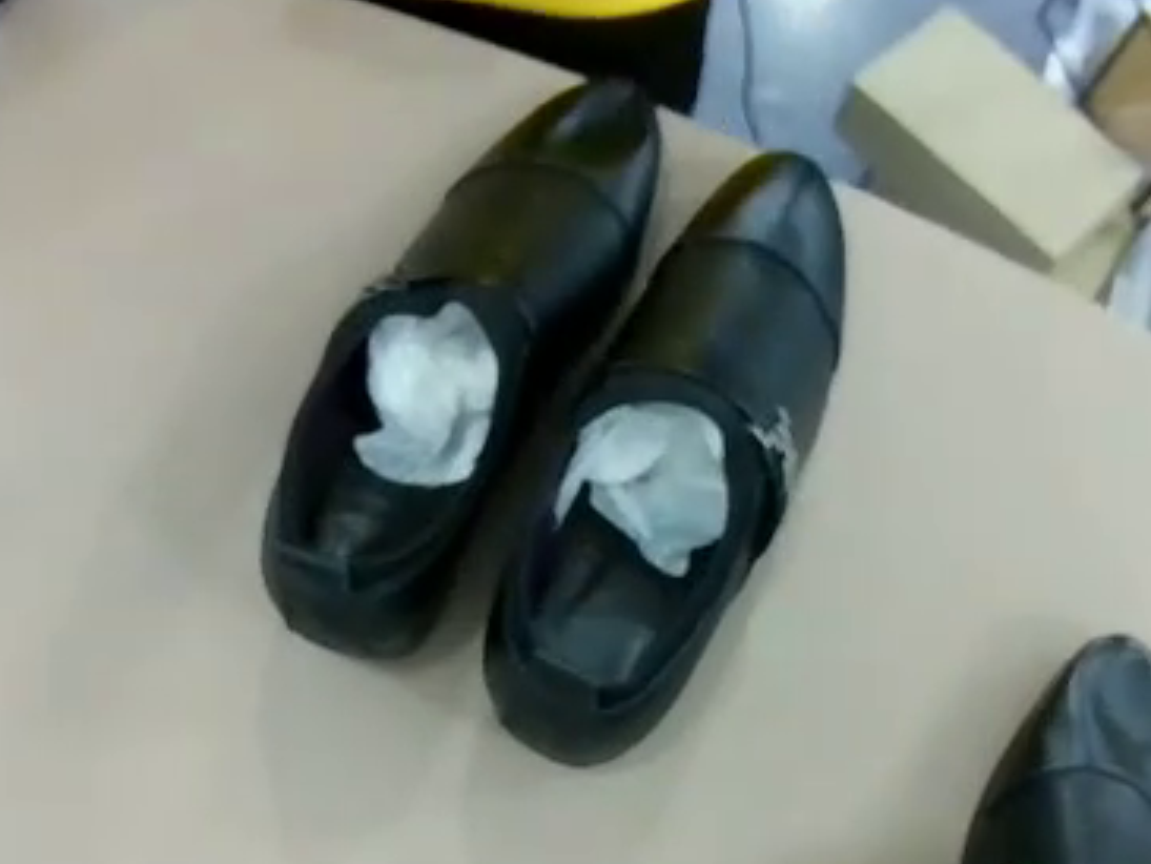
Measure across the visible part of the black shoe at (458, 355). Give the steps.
Real size ~ 7.2 cm
Edge pixels: (362, 300), (540, 403)
Apparent size = sqrt((540 - 362)**2 + (403 - 300)**2) = 206 px
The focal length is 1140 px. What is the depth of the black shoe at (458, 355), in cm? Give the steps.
Depth = focal length * real size / apparent size = 1140 * 7.2 / 206 = 39.8 cm
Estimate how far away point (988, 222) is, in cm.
136.8
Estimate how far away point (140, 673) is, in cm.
43.0
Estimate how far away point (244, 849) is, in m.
0.419
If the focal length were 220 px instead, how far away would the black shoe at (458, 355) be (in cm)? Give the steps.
Depth = focal length * real size / apparent size = 220 * 7.2 / 206 = 7.7 cm
